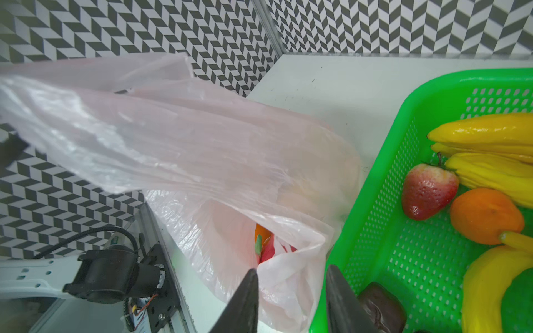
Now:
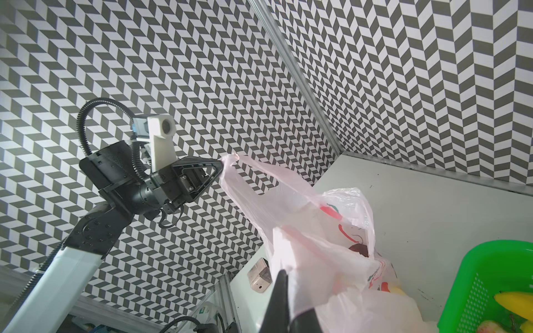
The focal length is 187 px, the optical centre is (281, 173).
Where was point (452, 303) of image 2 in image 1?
[386, 146]
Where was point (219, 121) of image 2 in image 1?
out of view
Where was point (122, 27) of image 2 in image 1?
out of view
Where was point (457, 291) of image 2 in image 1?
[393, 134]
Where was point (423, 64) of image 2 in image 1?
out of view
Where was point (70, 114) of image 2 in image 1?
out of view
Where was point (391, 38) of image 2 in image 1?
out of view
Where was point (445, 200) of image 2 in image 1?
[385, 79]
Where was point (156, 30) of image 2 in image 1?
out of view
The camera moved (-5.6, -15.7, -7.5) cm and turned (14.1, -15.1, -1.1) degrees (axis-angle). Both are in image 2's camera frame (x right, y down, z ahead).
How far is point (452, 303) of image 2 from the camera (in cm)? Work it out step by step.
Match in image 1: (386, 146)
Lens distortion: small, but non-square pixels can throw off triangulation
Depth by eye ~ 28.1 cm
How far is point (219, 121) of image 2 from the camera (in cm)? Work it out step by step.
Match in image 1: out of view, so can't triangulate
Depth by eye ~ 65.4 cm
